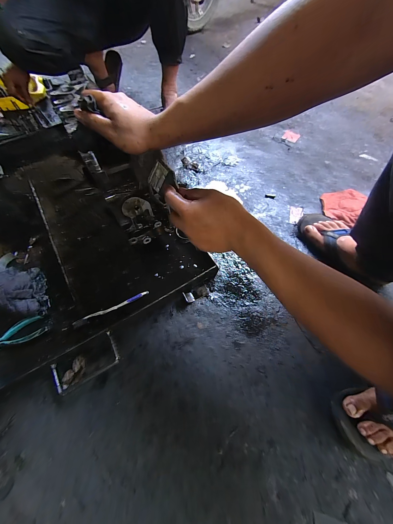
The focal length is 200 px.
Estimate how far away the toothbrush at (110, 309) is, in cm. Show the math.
Edges: (73, 325), (148, 291)
True size parallel to the image plane ≈ 20.0 cm
Size in pixels = √((148 - 73)² + (325 - 291)²) = 82 px
Depth = focal length × true size / size in pixels = 200 × 20.0 / 82 = 48.8 cm
